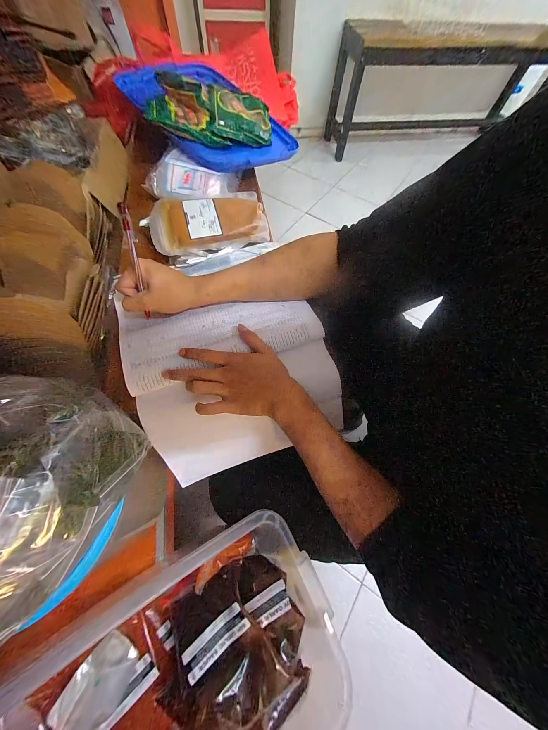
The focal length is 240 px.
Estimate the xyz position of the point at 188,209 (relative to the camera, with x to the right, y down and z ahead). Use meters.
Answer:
(-0.160, -0.292, 0.450)

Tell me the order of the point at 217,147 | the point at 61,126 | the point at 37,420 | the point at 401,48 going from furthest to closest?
the point at 401,48
the point at 217,147
the point at 61,126
the point at 37,420

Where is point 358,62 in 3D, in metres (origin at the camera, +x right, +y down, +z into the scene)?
(0.424, -1.511, 1.202)

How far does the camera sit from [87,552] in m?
0.255

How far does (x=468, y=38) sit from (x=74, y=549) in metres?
2.360

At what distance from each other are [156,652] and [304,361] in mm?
512

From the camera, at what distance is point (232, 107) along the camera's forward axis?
21.39 inches

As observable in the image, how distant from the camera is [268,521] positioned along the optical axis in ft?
1.259

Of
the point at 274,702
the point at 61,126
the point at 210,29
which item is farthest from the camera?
the point at 210,29

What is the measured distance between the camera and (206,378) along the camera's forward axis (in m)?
0.325

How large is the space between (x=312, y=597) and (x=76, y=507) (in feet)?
1.209

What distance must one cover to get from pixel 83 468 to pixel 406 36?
2.027 metres

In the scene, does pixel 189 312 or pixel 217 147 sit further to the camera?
pixel 217 147

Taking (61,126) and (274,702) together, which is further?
(61,126)

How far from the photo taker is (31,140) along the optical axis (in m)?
0.410

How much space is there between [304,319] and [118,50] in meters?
1.368

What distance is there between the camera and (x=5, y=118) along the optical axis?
37.8cm

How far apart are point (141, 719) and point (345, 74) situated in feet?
7.625

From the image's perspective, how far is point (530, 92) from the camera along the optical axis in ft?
5.022

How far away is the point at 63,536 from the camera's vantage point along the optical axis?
0.727ft

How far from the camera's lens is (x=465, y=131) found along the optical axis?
155.3cm

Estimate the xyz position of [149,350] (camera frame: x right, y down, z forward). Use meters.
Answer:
(-0.182, -0.021, 0.351)

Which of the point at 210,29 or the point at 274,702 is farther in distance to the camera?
the point at 210,29
